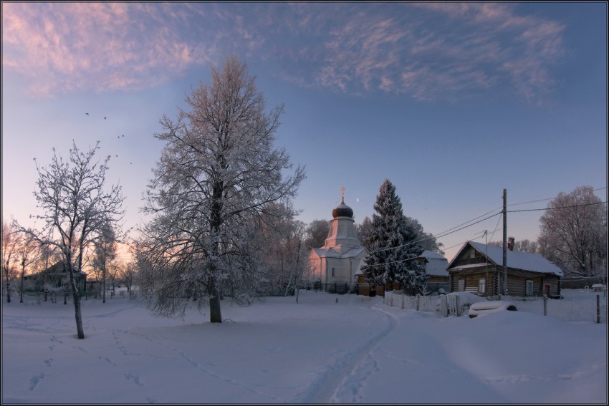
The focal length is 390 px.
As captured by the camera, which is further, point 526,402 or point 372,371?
point 372,371

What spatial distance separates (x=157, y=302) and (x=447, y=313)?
15306mm

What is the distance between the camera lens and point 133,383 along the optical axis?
822 centimetres

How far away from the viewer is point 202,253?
54.5 ft

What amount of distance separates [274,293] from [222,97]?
33699 millimetres

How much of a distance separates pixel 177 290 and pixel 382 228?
94.4 feet

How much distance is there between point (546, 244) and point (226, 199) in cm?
5049

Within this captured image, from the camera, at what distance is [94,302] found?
51.1 meters

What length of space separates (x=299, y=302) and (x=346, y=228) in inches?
857

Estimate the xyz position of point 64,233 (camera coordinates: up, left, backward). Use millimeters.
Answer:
(-1271, 10124, -16594)

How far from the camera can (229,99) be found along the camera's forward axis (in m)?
17.8

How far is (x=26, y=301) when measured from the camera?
50.1m

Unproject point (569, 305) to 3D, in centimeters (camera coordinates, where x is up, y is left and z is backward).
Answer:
(-425, -1099, -1631)

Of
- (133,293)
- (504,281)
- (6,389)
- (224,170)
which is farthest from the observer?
(133,293)

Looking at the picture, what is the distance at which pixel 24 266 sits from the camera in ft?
140

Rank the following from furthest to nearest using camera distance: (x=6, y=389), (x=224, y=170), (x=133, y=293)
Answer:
(x=133, y=293) > (x=224, y=170) > (x=6, y=389)

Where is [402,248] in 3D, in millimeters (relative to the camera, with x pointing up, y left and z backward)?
(-4675, -10130, -40688)

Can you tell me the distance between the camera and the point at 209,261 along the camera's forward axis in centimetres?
1529

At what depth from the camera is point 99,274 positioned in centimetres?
6128

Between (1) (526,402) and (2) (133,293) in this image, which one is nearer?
(1) (526,402)

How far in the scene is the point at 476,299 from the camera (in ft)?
70.2

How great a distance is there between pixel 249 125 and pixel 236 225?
4.42 metres

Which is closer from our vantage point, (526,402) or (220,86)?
(526,402)
